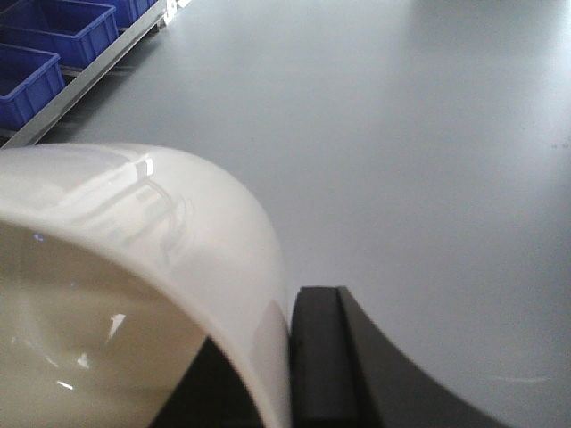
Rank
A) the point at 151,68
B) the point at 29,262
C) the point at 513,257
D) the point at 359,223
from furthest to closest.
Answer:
the point at 151,68 > the point at 359,223 > the point at 513,257 > the point at 29,262

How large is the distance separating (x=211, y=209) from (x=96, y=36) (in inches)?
93.44

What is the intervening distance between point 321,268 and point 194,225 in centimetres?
127.5

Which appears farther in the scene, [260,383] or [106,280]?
[106,280]

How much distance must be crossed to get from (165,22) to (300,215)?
1966mm

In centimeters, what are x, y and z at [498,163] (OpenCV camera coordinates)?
(72.6, -11.9, 152.8)

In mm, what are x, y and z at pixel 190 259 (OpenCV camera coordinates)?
(-19, 12, 87)

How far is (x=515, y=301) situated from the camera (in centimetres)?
117.3

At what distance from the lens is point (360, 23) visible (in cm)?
243.6

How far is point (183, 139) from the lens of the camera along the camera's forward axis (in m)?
1.94

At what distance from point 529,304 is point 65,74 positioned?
2071 mm

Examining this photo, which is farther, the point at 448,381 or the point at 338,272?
the point at 338,272

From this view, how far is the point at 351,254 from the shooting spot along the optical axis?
1.36 metres

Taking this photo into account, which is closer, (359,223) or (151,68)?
(359,223)

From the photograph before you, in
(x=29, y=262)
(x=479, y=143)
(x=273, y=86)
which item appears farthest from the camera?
(x=273, y=86)

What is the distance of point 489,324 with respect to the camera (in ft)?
3.75

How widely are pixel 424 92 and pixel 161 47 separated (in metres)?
1.57

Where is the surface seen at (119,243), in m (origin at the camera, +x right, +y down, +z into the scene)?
(-0.030, 0.008, 0.080)

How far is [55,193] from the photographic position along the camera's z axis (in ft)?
0.29

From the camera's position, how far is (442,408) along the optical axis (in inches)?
2.61

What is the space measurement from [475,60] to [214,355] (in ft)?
7.21

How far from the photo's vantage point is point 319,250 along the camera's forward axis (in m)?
1.40

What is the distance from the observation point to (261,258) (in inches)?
4.29
